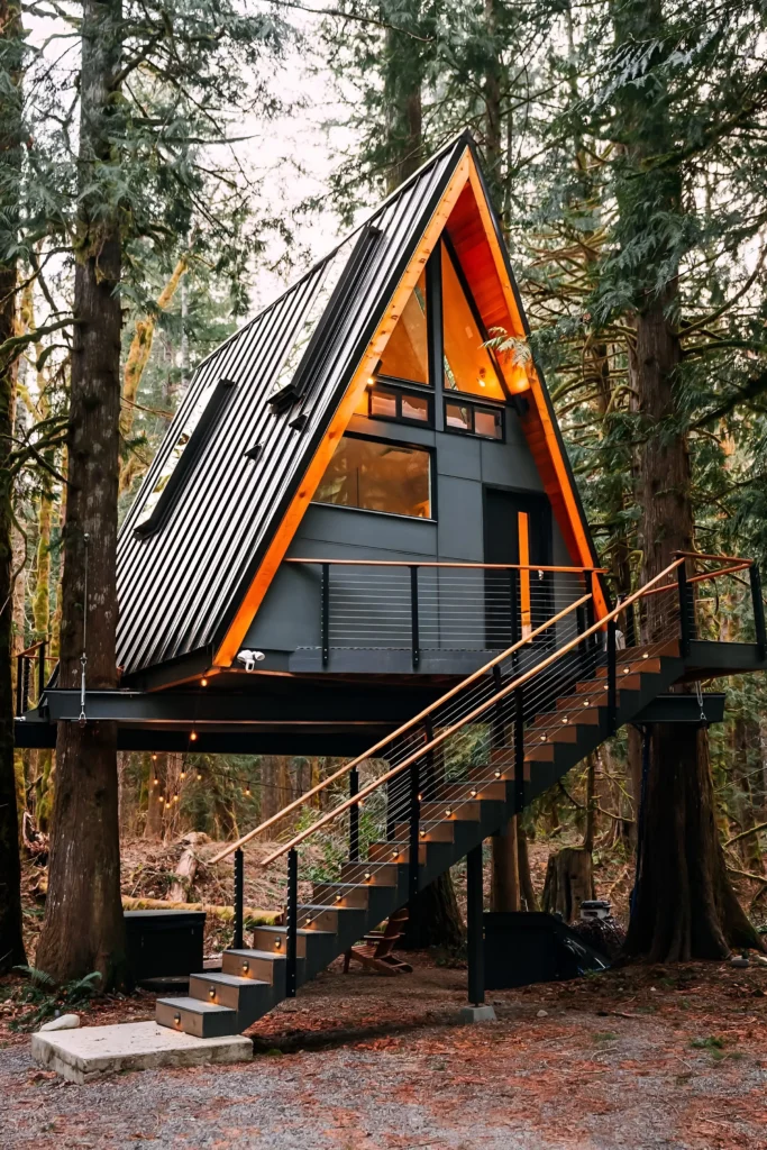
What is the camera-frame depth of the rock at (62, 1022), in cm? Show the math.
Edge pixels: (40, 1026), (80, 1020)
Actual size across the view ≈ 33.9 cm
Size in the image = √((80 - 40)² + (1026 - 1020)²) = 40 px
Focal length ≈ 1080 px
Distance from the camera = focal length × actual size / size in the image = 1080 × 33.9 / 40 = 915.3 cm
